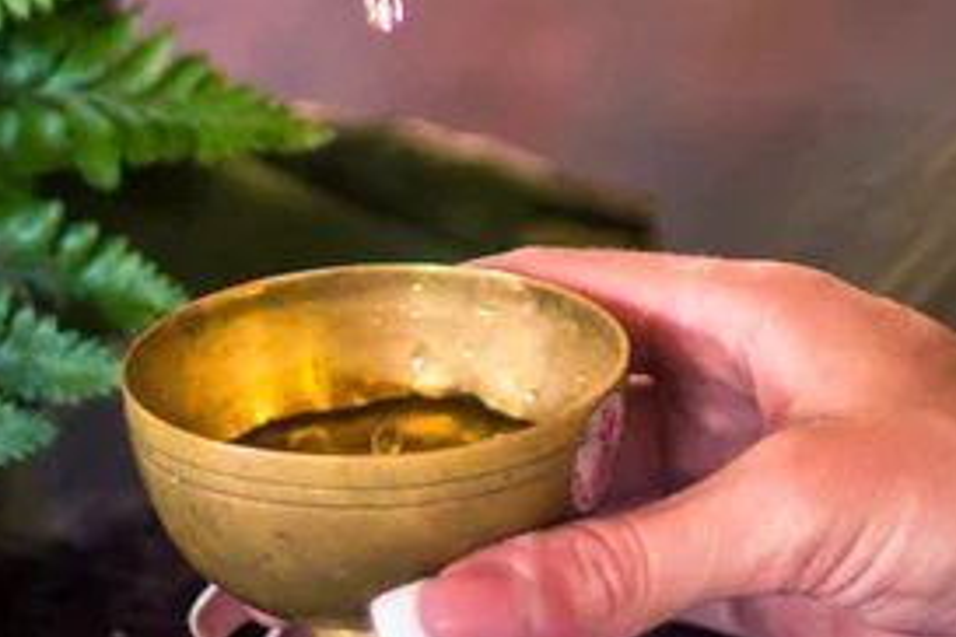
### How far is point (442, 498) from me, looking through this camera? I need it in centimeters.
Approximately 55.4 centimeters.

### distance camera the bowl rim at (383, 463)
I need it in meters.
It's roughly 0.551 meters from the lens.

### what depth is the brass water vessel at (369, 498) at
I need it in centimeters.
Roughly 55.2 centimeters from the viewpoint.

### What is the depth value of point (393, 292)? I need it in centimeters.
I'd estimate 62.0 centimeters.

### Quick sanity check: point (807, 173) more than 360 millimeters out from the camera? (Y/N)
Y.

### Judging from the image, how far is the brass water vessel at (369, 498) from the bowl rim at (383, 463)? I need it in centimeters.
0.6 centimeters

